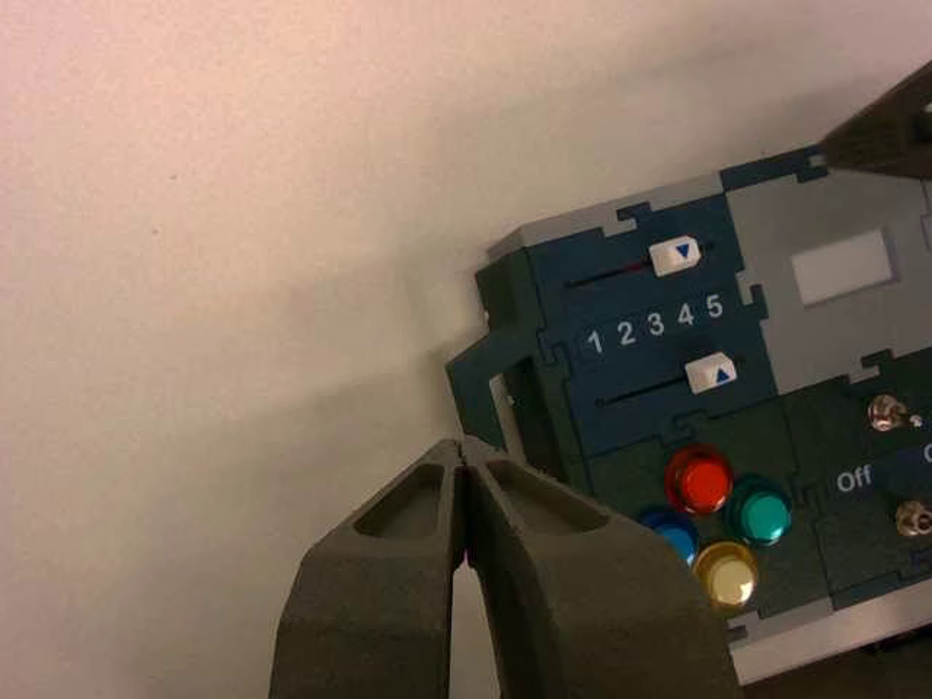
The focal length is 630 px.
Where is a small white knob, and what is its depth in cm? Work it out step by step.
Pixel: (676, 255)
Edge pixels: (651, 262), (700, 248)
Size in the image = √((700 − 651)² + (262 − 248)²) = 51 px
True size ≈ 2.1 cm
Depth = focal length × true size ÷ size in the image = 630 × 2.1 ÷ 51 = 25.9 cm
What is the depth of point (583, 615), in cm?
7.1
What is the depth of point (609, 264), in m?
0.288
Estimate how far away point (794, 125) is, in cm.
38.7
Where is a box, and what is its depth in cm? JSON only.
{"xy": [661, 328], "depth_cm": 29.1}
